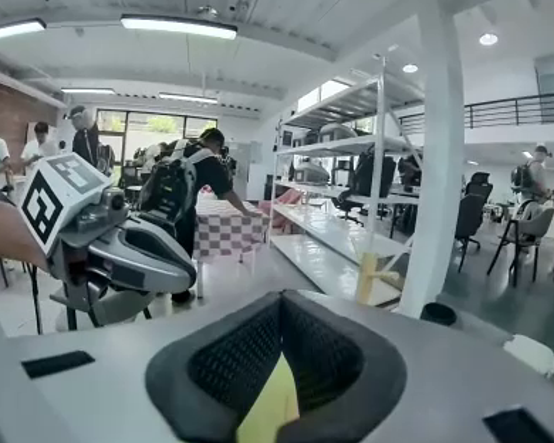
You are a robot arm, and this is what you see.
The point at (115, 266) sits 0.18 m from the camera.
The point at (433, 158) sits 1.23 m from the camera.
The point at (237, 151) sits 5.01 m from the camera.
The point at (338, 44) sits 2.05 m from the camera.
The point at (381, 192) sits 1.32 m from the camera.
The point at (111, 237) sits 0.19 m from the camera.
